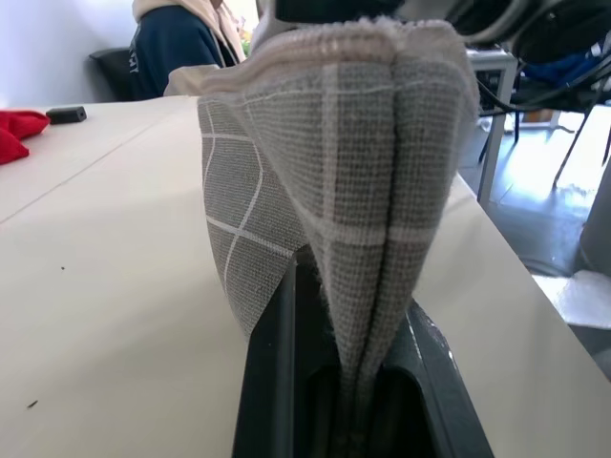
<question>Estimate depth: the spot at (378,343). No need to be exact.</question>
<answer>~59 millimetres</answer>
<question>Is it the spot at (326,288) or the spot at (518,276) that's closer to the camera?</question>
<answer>the spot at (326,288)</answer>
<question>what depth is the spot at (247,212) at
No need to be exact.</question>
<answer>~117 millimetres</answer>
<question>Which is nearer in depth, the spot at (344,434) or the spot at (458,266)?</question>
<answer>the spot at (344,434)</answer>
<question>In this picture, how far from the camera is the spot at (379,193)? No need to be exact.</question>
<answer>~56 millimetres</answer>
